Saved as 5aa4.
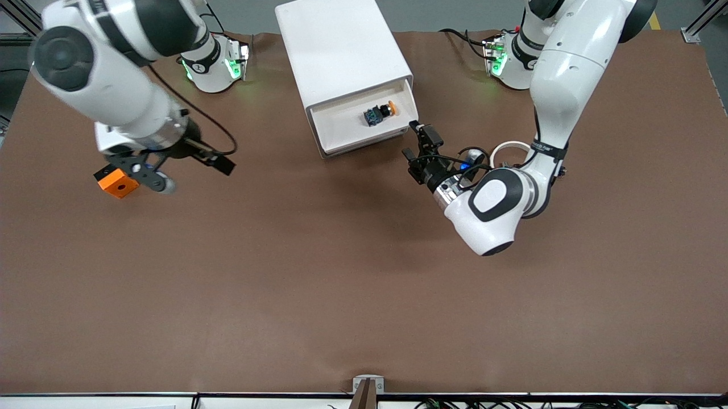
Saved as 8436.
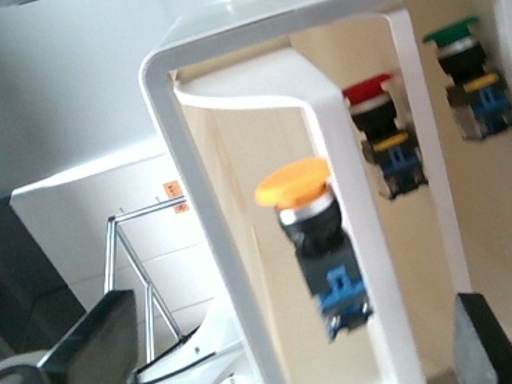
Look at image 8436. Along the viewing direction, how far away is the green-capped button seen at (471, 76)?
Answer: 35.1 cm
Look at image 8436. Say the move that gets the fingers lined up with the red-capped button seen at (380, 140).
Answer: right: 4.3 cm, up: 3.2 cm
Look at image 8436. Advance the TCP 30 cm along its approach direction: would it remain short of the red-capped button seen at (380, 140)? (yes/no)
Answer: no
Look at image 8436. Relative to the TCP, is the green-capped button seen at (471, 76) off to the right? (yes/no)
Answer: yes
